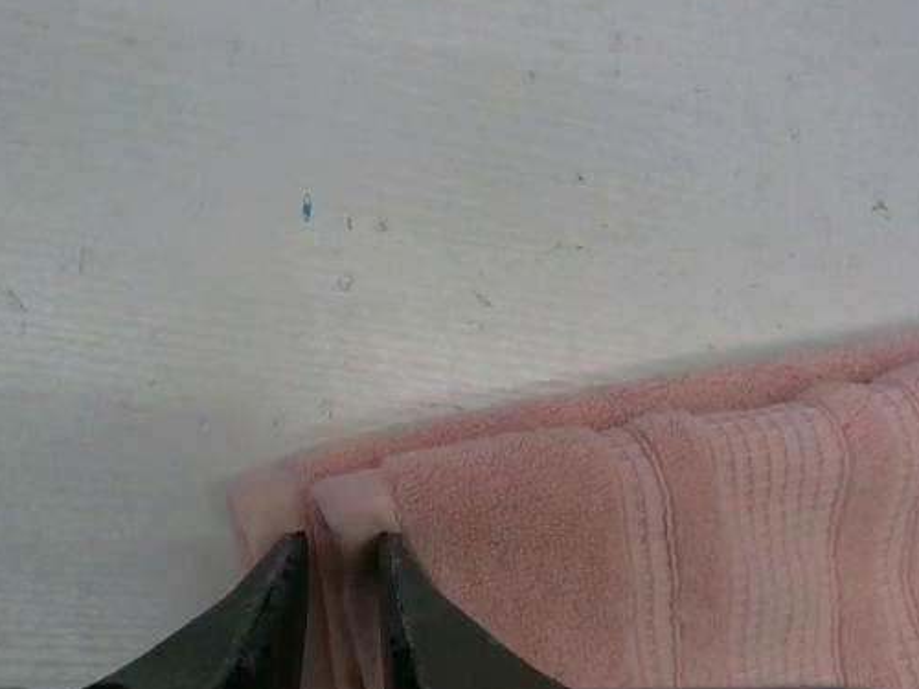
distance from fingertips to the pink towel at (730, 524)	91 millimeters
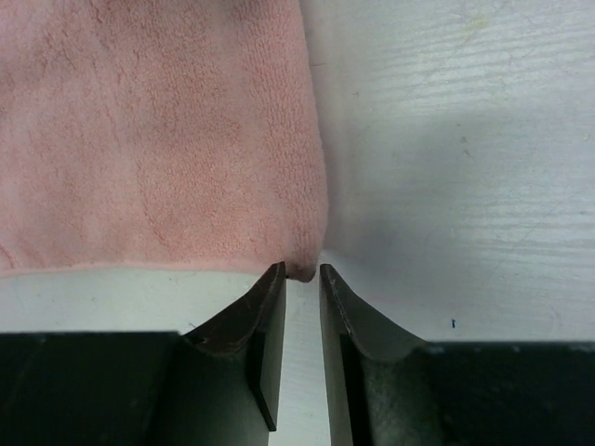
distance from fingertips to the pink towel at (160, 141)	96 millimeters
